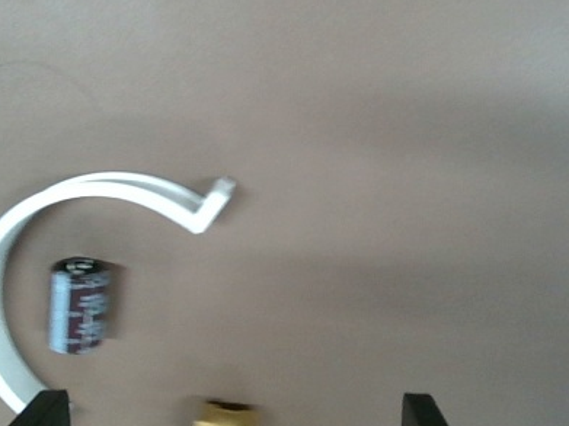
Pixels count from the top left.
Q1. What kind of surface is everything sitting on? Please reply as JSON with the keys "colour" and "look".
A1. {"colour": "brownish beige", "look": "plain and smooth"}

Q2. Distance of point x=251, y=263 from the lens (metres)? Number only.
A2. 0.319

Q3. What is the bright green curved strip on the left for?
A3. The curved strip is white, not green.

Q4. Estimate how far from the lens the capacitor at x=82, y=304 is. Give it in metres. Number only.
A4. 0.305

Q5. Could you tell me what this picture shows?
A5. A slightly blurry view past two black gripper tips shows a white curved strip, a dark maroon cylinder with a pale stripe that looks like a capacitor, and a partly visible gold object on a plain brownish surface.

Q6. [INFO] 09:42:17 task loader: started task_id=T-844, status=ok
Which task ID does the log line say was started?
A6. T-844

